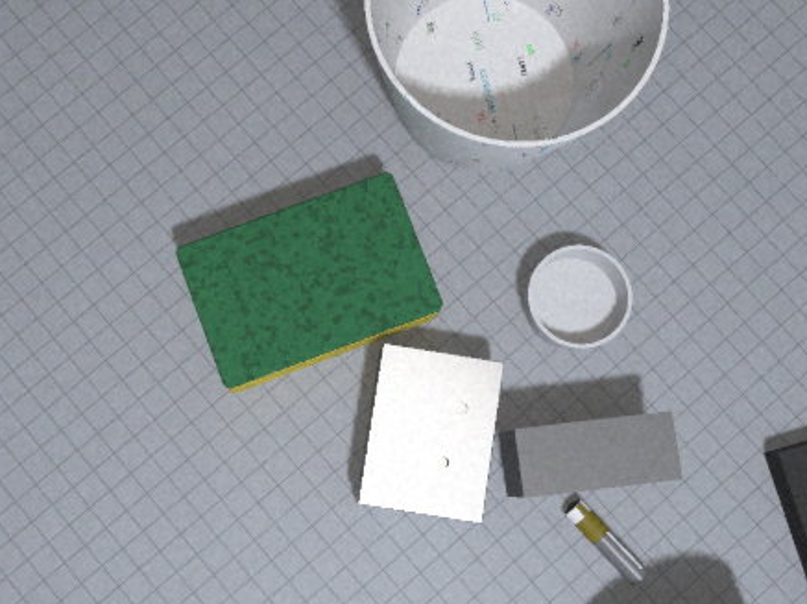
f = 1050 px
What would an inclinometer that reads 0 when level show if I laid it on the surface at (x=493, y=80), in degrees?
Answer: 0
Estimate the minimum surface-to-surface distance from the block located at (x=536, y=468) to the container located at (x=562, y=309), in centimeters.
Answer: 3.3
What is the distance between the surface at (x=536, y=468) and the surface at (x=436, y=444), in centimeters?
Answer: 4.4
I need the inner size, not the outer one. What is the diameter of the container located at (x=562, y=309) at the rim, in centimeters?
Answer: 4.4
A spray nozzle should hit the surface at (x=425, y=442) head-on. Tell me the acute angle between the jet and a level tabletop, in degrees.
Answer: 90
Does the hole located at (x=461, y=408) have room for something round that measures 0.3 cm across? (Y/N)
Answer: Y.
